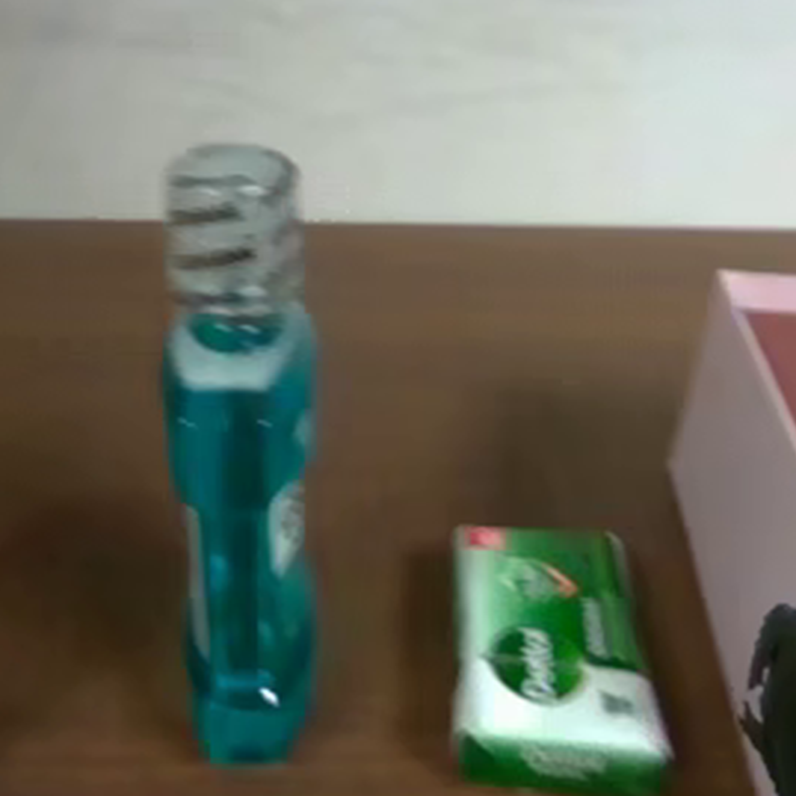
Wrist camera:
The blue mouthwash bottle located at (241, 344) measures 3cm across.
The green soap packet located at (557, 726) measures 5cm across.
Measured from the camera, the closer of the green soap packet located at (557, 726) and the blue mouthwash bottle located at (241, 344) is the blue mouthwash bottle.
